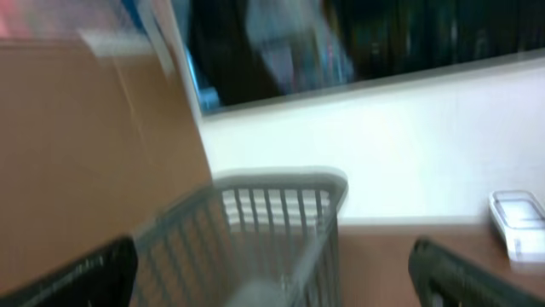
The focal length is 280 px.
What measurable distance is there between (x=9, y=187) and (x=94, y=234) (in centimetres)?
16.0

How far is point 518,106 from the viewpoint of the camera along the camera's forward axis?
0.594 metres

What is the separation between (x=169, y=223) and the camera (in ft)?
1.518

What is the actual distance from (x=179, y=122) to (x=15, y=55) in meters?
0.370

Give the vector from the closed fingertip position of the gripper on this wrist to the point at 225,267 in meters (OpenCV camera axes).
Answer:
(-0.104, 0.212, 0.501)

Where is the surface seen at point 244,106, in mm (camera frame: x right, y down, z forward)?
(-86, -140, 818)

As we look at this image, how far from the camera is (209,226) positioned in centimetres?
56.1

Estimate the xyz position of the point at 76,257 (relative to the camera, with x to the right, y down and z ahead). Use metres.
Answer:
(-0.347, 0.183, 0.480)

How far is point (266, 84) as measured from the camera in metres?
0.779

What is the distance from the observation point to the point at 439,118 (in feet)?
2.130

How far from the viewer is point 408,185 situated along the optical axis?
71.4 cm

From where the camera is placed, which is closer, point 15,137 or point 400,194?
point 15,137

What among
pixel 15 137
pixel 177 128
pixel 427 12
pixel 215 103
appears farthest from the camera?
pixel 215 103

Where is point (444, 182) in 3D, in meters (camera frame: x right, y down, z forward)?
(0.425, 0.070, 0.683)

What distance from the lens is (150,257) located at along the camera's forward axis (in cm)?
42.6

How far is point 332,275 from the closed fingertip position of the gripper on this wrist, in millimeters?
351

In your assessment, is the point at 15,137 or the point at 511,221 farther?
the point at 511,221

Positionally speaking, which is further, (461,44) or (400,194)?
(400,194)

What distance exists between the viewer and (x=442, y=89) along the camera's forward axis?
633 millimetres

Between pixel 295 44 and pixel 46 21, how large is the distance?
0.517 meters

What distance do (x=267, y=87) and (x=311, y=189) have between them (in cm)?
39.8

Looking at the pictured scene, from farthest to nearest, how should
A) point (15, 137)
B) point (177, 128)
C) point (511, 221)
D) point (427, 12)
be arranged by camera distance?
point (177, 128) → point (427, 12) → point (511, 221) → point (15, 137)

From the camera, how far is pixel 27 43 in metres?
0.448

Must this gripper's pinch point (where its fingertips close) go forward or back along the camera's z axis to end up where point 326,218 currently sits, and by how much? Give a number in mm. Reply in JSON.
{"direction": "forward", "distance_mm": 257}

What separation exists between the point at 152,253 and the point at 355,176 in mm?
532

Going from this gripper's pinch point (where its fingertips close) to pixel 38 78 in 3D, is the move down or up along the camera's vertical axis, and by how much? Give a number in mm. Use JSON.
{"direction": "up", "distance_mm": 158}

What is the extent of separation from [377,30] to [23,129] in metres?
0.724
